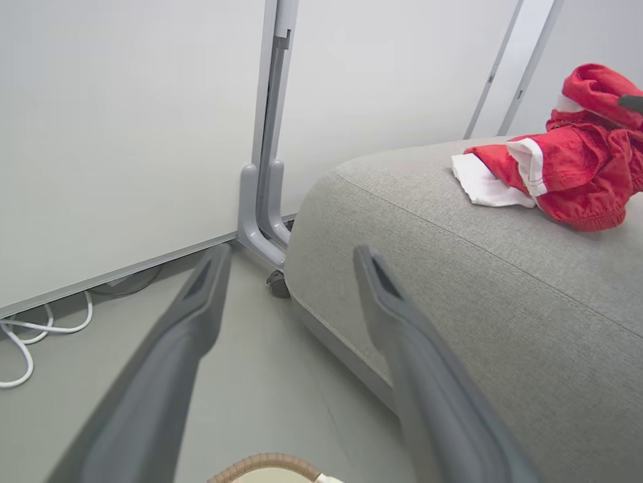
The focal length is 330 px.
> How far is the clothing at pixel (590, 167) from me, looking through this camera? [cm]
33.8
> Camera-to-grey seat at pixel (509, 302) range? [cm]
32.1
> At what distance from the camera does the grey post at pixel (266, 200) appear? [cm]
77.3
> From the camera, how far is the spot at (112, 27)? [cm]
39.5
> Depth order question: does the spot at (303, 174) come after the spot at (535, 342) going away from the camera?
yes
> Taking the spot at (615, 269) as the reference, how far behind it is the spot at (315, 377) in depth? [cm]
25.4
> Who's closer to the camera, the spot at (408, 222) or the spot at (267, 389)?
spot at (408, 222)
